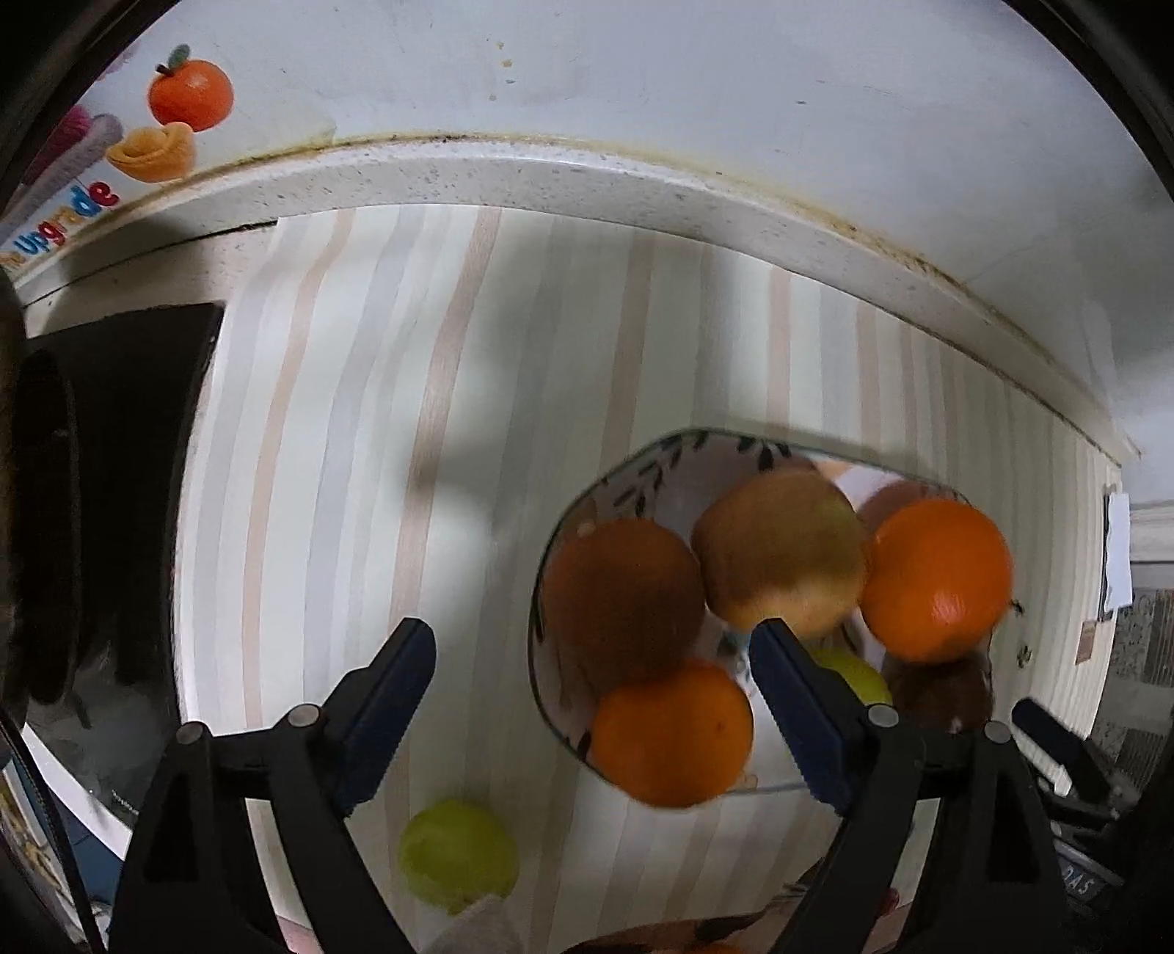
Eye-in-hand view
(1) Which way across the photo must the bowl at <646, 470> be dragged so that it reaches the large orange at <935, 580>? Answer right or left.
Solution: right
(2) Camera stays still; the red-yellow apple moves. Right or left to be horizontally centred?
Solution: left
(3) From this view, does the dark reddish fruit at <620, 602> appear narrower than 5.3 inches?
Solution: yes
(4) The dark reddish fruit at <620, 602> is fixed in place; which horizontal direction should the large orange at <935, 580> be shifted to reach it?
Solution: left
